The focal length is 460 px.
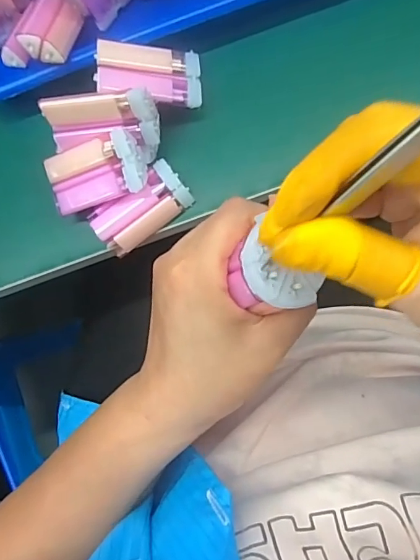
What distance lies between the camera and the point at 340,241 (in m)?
0.14

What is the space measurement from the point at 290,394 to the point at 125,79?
0.23 meters

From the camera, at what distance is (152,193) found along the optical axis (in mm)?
318

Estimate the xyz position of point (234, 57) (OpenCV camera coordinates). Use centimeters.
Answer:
(1.9, -15.7, 33.6)

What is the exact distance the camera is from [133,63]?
307 millimetres

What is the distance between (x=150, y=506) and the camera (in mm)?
242

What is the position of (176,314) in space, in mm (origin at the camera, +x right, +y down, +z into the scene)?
(-14, 17, 208)

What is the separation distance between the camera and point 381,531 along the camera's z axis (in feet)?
0.66

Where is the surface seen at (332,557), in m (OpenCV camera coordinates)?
(0.054, 0.122, 0.195)

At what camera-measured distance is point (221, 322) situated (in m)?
0.21

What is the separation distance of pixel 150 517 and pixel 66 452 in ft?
0.20

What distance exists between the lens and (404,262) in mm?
143

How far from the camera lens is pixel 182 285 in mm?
205

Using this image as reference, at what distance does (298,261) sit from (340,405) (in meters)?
0.17

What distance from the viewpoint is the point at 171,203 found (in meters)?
0.32
